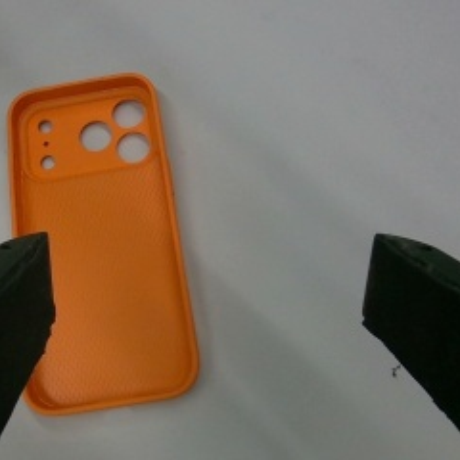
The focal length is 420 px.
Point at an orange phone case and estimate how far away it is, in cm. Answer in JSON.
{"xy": [92, 190], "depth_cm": 20.3}
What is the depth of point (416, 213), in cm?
19.1
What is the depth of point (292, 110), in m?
0.211
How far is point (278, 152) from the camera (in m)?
0.205
